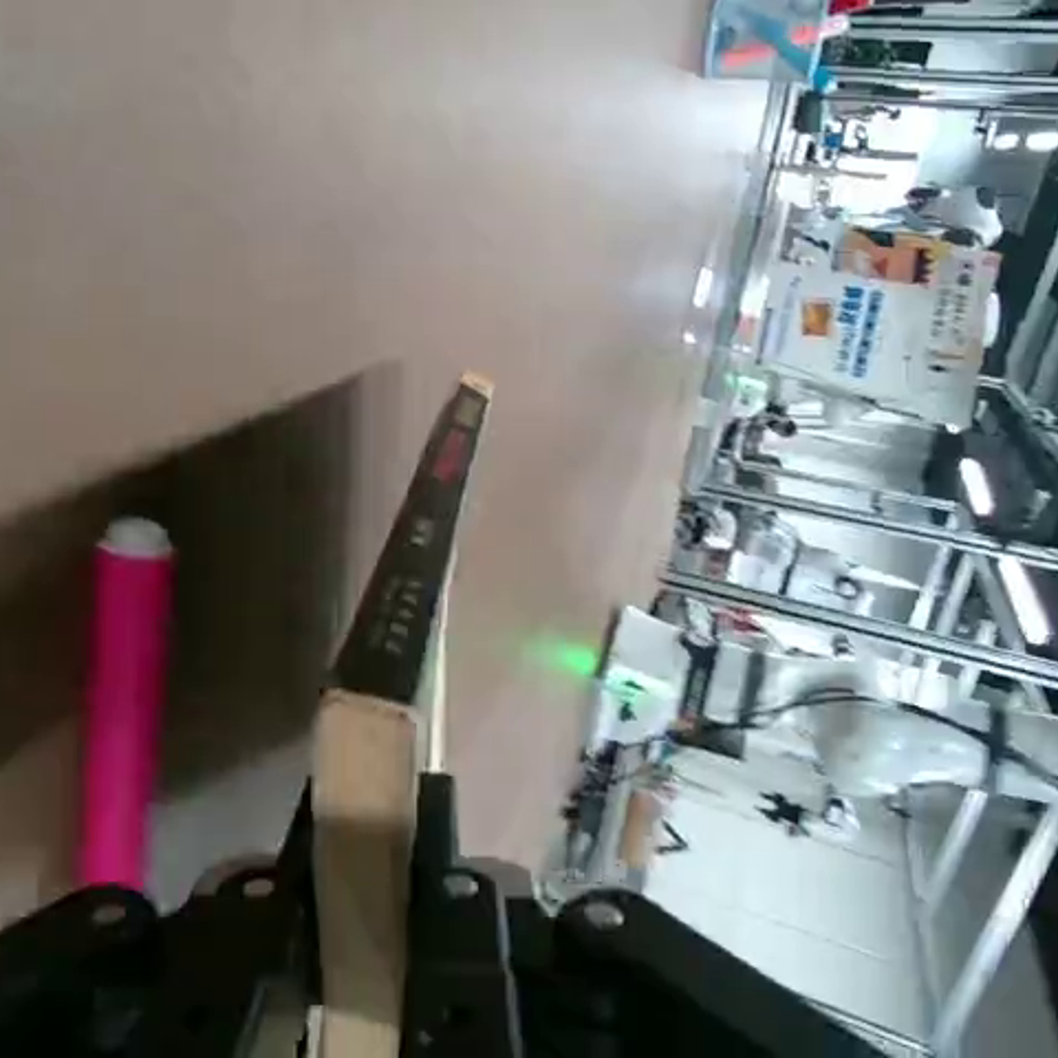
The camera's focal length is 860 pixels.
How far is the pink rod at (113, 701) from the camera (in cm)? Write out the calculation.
Physical size ≈ 1.8 cm
Opposite edges: (86, 699), (163, 706)
Apparent size = √((163 - 86)² + (706 - 699)²) = 77 px
Distance = focal length × physical size / apparent size = 860 × 1.8 / 77 = 20.1 cm
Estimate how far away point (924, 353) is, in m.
1.232
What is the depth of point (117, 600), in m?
0.193
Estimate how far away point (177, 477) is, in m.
0.214
